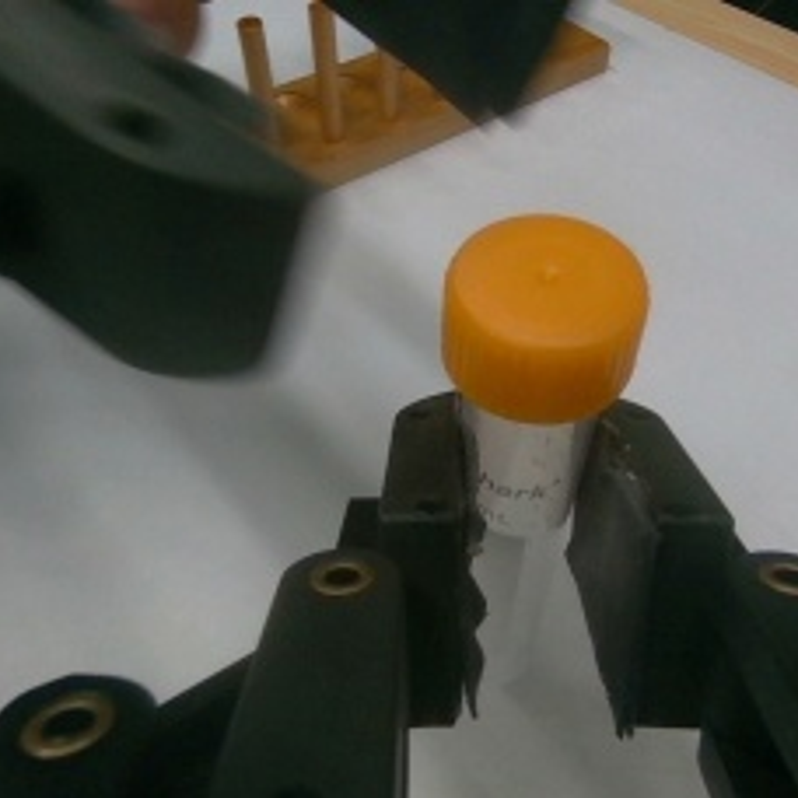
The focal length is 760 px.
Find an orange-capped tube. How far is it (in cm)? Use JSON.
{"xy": [547, 288], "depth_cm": 6.2}
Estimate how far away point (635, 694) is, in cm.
8.0
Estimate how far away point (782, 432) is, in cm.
25.5
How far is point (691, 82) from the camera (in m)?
0.398
